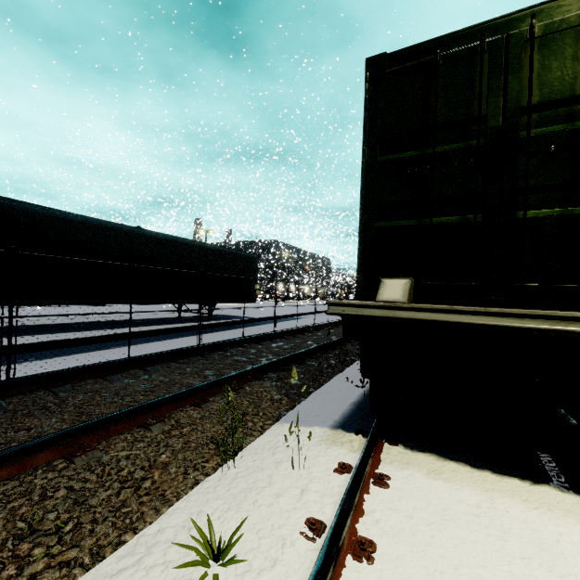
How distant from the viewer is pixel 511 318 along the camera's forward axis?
2252 mm

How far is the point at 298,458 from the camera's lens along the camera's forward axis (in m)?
2.66

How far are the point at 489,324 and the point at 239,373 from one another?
11.5ft

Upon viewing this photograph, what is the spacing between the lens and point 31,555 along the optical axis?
1.70 meters

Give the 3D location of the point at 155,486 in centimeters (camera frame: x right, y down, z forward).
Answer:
(-107, 157, 235)

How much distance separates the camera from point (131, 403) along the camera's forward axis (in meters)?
3.84

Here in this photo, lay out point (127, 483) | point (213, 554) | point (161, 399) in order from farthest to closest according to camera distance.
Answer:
point (161, 399)
point (127, 483)
point (213, 554)

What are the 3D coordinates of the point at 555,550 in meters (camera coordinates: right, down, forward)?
(1.60, 1.57, 1.78)

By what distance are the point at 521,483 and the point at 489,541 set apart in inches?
34.8

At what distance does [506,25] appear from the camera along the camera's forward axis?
2.73 metres

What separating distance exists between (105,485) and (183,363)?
12.3 ft

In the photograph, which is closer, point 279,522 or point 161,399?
point 279,522

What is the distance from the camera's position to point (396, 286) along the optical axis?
2.85 metres

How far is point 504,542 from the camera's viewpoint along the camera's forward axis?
1.82 metres

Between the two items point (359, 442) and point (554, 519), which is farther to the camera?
point (359, 442)

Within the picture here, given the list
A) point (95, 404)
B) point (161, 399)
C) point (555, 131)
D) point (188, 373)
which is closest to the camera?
point (555, 131)

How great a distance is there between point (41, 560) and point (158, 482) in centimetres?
80

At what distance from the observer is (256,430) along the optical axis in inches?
135

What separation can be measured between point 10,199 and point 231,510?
1007 centimetres

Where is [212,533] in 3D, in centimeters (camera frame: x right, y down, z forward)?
(-45, 142, 172)

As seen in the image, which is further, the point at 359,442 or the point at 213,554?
the point at 359,442

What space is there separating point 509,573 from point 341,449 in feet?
4.45

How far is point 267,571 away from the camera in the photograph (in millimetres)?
1523
